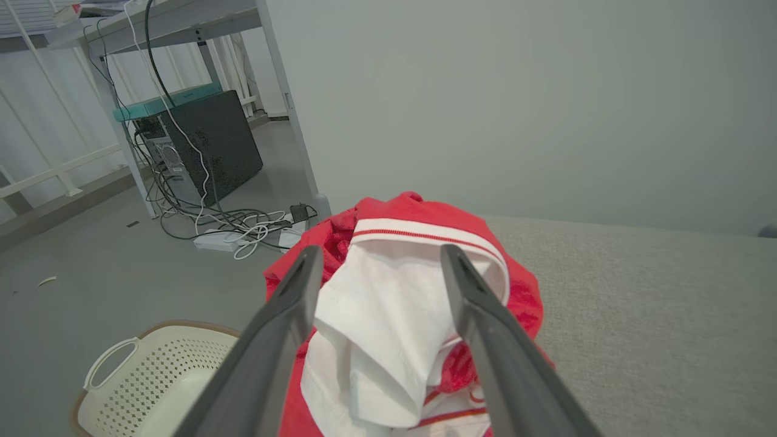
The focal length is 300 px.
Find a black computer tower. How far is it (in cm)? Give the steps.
Position in the image: (209, 117)
Opposite edges: (184, 104), (219, 199)
Span in the image = sqrt((219 - 184)^2 + (199 - 104)^2) = 101 px
Actual span: about 39.1 cm
Distance from the camera = focal length * actual span / span in the image = 300 * 39.1 / 101 = 116.1 cm
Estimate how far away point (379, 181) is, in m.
0.734
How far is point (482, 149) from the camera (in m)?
0.605
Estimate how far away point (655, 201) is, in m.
0.545
